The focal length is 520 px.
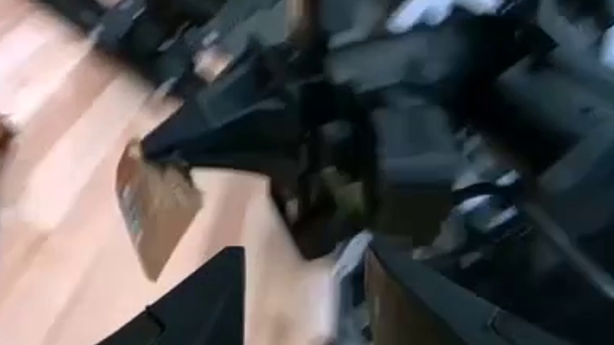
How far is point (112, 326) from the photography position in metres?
0.416

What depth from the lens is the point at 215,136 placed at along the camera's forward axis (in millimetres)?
244

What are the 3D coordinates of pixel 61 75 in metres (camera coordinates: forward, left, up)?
(0.563, 0.277, 0.109)

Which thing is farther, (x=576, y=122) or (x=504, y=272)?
(x=504, y=272)

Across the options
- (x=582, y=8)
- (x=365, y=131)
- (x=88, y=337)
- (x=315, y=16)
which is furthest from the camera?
(x=88, y=337)

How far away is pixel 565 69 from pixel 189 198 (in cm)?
18.5

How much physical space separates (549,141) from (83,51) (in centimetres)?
55.5

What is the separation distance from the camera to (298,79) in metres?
0.241

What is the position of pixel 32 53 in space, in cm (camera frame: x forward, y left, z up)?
(55.2, 30.5, 13.3)

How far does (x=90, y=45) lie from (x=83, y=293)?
34.9 cm

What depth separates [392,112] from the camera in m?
0.247

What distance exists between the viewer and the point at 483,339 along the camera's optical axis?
0.068 metres

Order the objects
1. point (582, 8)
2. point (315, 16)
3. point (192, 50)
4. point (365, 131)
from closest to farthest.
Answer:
1. point (315, 16)
2. point (365, 131)
3. point (582, 8)
4. point (192, 50)

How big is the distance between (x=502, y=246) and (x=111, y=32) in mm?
641

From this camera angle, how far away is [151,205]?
0.230 m

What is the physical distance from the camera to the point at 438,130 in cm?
24.2

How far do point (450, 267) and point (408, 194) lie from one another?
2.229 feet

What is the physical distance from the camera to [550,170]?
0.759ft

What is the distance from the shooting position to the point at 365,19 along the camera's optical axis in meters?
0.217

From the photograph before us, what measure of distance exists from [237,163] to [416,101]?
92 mm

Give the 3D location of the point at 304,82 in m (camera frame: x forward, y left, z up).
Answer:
(0.239, 0.002, 0.041)

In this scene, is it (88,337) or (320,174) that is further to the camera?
(88,337)

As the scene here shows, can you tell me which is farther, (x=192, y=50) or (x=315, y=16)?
(x=192, y=50)
